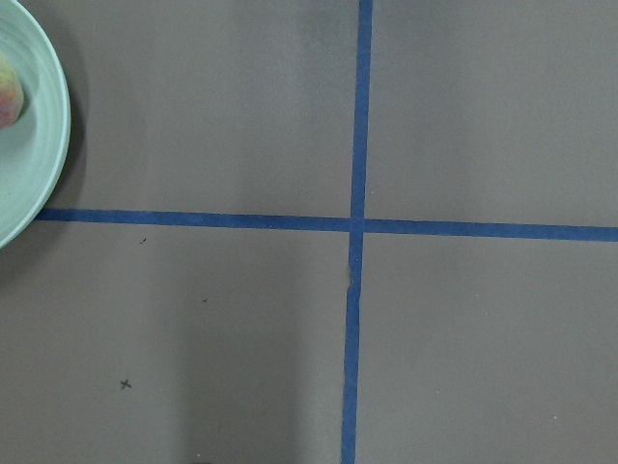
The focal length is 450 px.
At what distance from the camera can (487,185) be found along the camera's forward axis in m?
0.327

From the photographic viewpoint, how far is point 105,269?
341 mm

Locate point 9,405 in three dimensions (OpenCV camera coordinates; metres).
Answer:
(-0.230, 0.134, 0.340)

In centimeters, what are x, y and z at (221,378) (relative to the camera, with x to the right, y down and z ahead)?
(-6.6, 11.0, 33.2)

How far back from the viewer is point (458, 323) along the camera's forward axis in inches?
12.73

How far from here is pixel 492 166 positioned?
1.074 ft

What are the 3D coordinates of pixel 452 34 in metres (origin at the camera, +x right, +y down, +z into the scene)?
(0.106, -0.147, 0.334)

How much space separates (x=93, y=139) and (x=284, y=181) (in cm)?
15.3

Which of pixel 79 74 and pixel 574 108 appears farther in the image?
pixel 79 74

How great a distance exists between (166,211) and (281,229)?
0.293 ft

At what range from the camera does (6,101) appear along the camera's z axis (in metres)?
0.312

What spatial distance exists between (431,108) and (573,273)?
0.515ft

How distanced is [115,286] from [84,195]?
0.244ft

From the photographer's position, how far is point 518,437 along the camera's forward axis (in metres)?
0.317

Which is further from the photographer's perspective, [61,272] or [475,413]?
[61,272]

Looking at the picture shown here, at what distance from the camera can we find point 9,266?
0.345m

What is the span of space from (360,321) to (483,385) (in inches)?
3.86

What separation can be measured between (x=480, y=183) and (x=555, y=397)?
0.531 feet

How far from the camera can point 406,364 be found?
0.324 m

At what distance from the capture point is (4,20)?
1.108 feet
